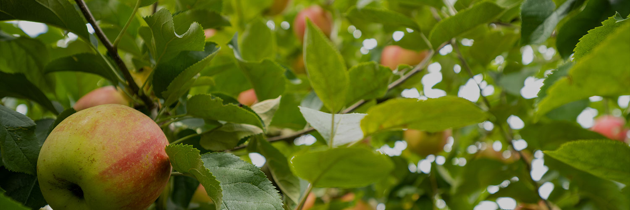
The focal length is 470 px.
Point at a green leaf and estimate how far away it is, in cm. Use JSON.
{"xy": [421, 115], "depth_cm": 34.7}
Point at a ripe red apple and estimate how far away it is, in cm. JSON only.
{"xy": [101, 98], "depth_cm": 54.0}
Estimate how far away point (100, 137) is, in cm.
35.4
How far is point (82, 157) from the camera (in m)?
0.344
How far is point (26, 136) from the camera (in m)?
0.382
